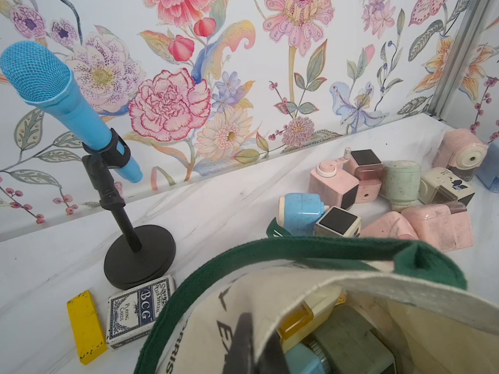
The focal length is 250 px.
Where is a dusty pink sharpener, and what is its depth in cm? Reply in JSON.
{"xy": [439, 221], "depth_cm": 36.5}
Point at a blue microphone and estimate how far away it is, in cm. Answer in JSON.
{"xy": [41, 77], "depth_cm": 21.8}
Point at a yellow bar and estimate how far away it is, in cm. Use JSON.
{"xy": [89, 334], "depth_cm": 32.7}
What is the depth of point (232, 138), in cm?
56.9
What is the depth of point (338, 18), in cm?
51.0
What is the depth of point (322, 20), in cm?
50.0
